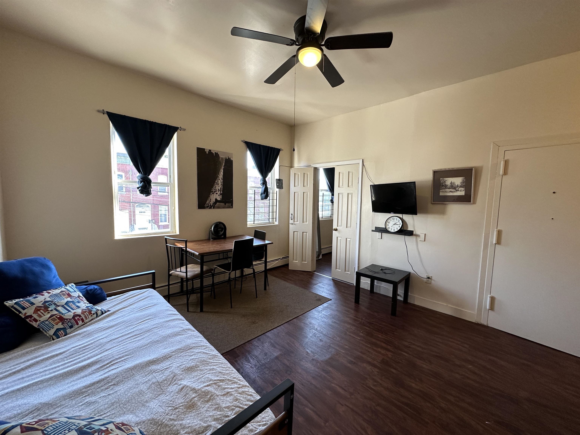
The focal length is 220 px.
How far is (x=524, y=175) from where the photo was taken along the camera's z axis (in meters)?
2.47

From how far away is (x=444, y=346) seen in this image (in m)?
2.34

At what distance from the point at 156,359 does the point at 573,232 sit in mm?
3840

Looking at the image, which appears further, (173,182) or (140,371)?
(173,182)

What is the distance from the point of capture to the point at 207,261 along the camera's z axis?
3221mm

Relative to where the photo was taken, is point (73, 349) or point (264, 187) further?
point (264, 187)

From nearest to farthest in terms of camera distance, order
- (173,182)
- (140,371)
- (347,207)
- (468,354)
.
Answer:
(140,371)
(468,354)
(173,182)
(347,207)

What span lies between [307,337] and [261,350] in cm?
54

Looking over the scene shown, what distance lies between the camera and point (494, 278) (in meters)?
2.67

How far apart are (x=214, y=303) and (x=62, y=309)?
5.94 feet

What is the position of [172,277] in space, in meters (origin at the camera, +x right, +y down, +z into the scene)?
(-1.81, 0.92, 3.38)

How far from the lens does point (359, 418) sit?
155 centimetres

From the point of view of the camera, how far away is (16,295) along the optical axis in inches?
58.6

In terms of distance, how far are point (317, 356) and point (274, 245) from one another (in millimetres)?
2834

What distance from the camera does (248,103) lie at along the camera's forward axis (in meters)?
3.72

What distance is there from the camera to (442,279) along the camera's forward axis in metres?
3.04

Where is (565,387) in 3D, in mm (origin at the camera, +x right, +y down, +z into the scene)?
(2333, 1441, 1853)

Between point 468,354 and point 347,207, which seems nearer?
point 468,354

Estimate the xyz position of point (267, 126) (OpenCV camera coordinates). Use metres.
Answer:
(-0.46, -1.85, 4.45)

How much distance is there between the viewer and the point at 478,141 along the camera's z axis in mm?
2734

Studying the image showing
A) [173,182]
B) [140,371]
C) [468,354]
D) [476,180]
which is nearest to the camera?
[140,371]

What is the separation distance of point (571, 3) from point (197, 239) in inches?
183

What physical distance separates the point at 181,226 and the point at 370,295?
3.22 metres
